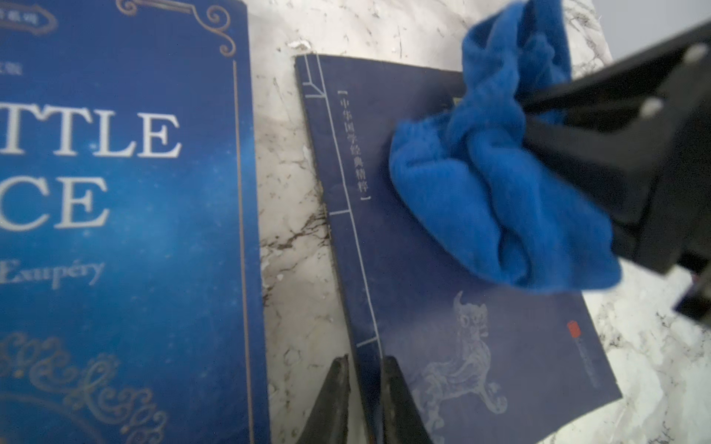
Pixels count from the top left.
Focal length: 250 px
Looking from the bottom of the picture upward, is the Little Prince book at (135, 192) seen later than the dark navy book at (442, 269)?
Yes

Making a collage where they overlap and the real depth order is kept, which of the Little Prince book at (135, 192) or the dark navy book at (442, 269) goes behind?
The dark navy book

When the dark navy book at (442, 269) is pulled away from the Little Prince book at (135, 192), which side of the dark navy book at (442, 269) goes last, left or right?
Left

If the photo were flipped upside down, which of the Little Prince book at (135, 192) or the dark navy book at (442, 269) would end up nearer the bottom edge?
The Little Prince book

